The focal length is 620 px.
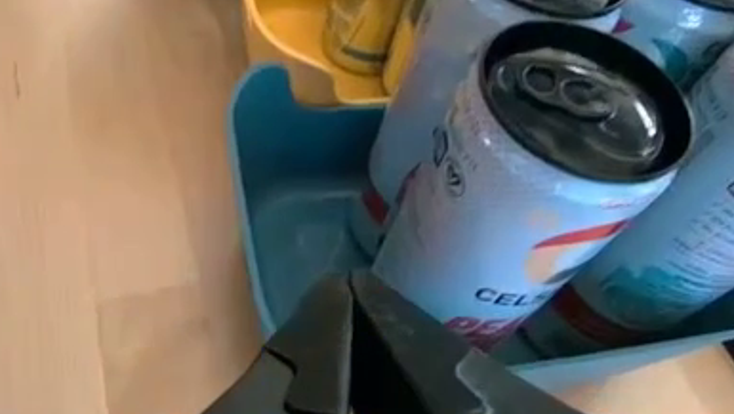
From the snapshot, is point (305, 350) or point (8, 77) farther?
point (8, 77)

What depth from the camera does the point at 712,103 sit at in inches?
7.73

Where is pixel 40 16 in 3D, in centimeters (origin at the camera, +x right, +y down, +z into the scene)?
(-19.4, -11.4, 34.7)

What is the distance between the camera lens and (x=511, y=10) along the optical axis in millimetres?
187

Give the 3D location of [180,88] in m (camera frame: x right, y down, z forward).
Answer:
(-0.106, -0.067, 0.339)

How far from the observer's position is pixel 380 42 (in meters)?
0.34

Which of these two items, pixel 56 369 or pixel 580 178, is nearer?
pixel 580 178

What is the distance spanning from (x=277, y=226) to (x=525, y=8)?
0.514 ft

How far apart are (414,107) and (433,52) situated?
23 millimetres

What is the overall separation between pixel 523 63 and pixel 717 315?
0.15 m

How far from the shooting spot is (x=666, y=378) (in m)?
0.30

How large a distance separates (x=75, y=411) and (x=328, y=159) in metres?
0.16

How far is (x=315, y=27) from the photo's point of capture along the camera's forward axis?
0.38 metres

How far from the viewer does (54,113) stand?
31.0 cm

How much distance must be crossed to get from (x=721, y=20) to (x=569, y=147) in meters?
0.09

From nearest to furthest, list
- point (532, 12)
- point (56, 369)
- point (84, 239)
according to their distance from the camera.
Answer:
1. point (532, 12)
2. point (56, 369)
3. point (84, 239)

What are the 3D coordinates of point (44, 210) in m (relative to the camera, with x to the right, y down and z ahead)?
(-0.152, 0.002, 0.277)

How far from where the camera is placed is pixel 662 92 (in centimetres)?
17.1

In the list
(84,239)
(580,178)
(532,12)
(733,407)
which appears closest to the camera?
(580,178)

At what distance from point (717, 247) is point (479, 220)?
88 mm

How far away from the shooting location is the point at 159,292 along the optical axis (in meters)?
0.27

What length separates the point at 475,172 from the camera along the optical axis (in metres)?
0.17
